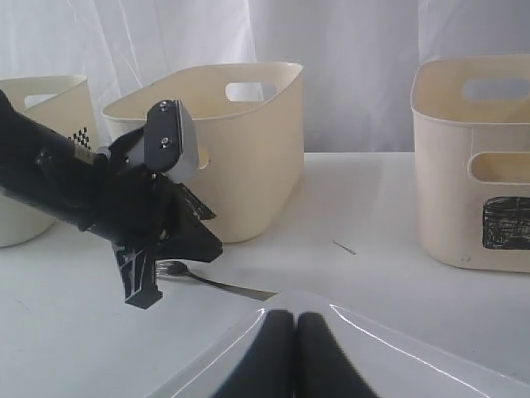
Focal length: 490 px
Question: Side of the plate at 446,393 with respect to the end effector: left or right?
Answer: right

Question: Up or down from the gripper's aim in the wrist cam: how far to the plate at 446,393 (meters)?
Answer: 0.167 meters down

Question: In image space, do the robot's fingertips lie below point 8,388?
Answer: no

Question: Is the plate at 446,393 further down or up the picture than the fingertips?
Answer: down

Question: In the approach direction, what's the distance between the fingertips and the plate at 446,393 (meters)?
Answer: 0.177 meters

